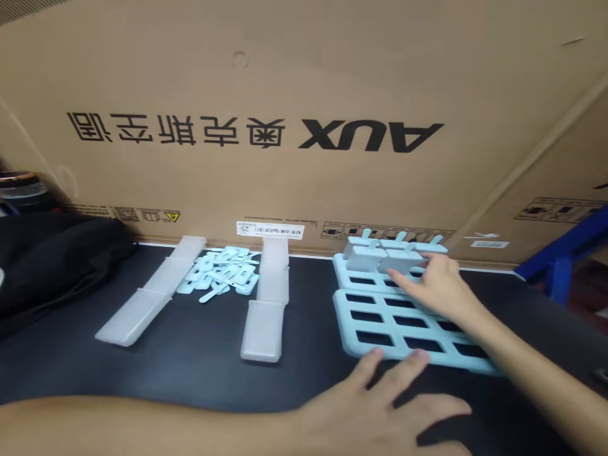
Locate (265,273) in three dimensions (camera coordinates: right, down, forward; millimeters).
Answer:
(-71, 109, 355)

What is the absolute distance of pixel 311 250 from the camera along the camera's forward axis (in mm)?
505

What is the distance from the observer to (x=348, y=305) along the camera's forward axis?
0.344 metres

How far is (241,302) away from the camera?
33.1cm

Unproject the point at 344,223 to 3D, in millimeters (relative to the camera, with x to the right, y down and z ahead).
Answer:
(78, -13, 434)

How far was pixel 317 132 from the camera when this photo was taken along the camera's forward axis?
312 millimetres

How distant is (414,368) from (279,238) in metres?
0.299

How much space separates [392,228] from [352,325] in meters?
0.254

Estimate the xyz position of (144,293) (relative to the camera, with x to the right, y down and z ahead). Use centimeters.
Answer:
(-24.9, 13.7, 27.6)

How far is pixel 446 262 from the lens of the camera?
1.233 feet

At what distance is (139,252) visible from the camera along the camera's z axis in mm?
403

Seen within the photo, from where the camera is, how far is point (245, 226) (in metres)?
0.421

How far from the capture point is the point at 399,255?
1.328 ft

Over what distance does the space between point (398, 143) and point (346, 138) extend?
7.7 cm

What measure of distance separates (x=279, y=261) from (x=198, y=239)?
0.202 m

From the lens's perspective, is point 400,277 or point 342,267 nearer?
point 400,277

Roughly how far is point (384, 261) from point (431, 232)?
12.4 cm

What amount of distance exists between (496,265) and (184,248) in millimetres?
721

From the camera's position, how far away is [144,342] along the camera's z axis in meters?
0.245
